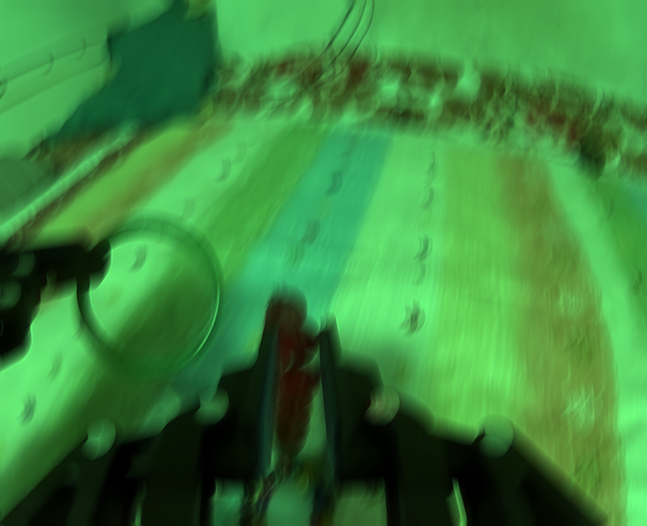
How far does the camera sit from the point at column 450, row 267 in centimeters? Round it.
40 centimeters
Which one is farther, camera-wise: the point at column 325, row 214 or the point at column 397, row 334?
The point at column 325, row 214
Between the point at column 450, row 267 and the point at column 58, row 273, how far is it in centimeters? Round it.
38 centimeters
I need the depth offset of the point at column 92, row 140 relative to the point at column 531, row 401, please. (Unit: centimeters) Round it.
46 centimeters
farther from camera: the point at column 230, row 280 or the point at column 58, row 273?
The point at column 230, row 280
